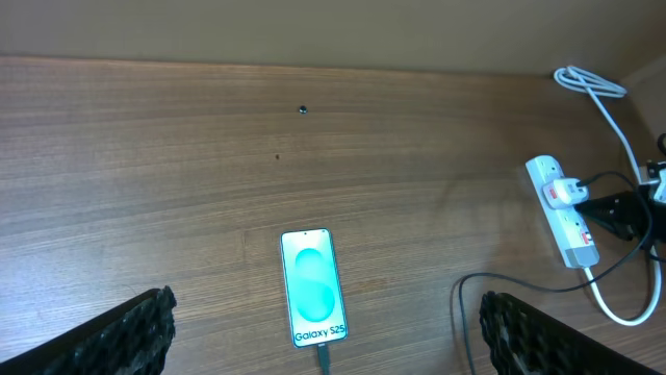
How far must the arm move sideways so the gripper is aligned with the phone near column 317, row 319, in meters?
left: 0.020 meters
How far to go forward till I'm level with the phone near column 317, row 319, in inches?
9.4 inches
